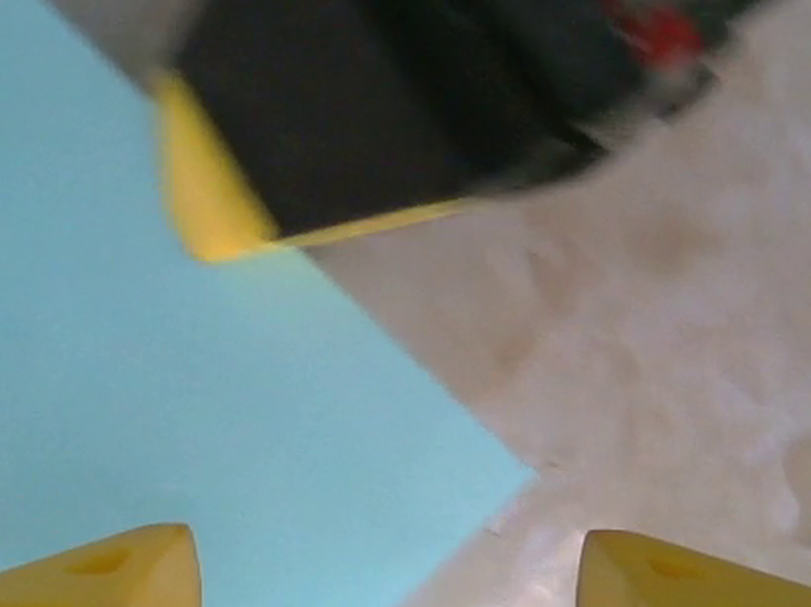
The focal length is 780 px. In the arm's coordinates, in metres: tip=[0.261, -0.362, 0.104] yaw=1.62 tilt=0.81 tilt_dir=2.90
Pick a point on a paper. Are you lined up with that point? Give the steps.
Paper: pixel (2, 350)
Where the gripper would land if it went straight down: (272, 551)
Error right in the image ≈ -0.061 m
Error up in the image ≈ 0.041 m
Image right, in the arm's axes = (cos(yaw), sin(yaw)) = (cos(1.62), sin(1.62)) = (-0.049, 0.999)
Image up, in the arm's axes = (-sin(yaw), cos(yaw)) = (-0.999, -0.049)
Move = error right × image right + error up × image up = -0.061 × (-0.049, 0.999) + 0.041 × (-0.999, -0.049) = (-0.038, -0.063) m
Target = tip + move = (0.261, -0.362) + (-0.038, -0.063) = (0.223, -0.425) m
Length of the move = √((-0.038)² + (-0.063)²) = 0.074 m
Lined up (within 0.02 m)? 0.074 ≥ 0.02, so no
